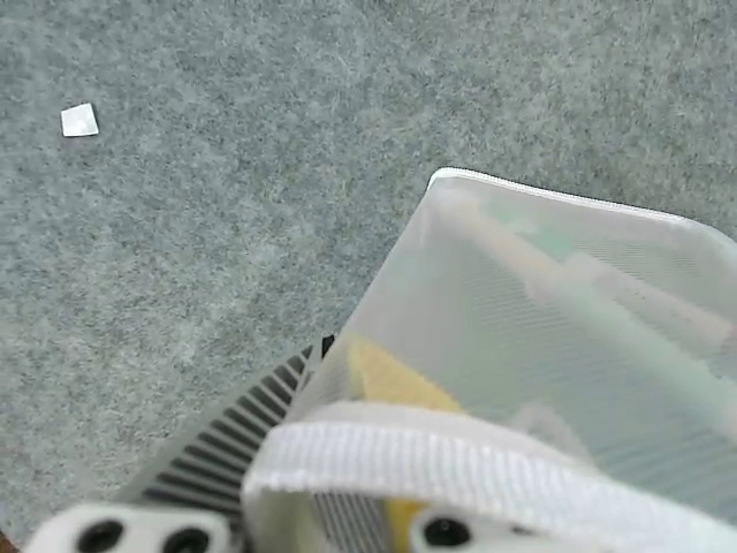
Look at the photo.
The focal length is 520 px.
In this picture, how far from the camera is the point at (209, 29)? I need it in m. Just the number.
0.209
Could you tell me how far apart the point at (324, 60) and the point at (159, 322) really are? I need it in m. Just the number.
0.135
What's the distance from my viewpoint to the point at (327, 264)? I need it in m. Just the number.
0.238
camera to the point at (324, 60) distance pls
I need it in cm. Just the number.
21.5
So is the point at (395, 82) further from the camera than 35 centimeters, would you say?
No
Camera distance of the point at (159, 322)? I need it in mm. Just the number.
237
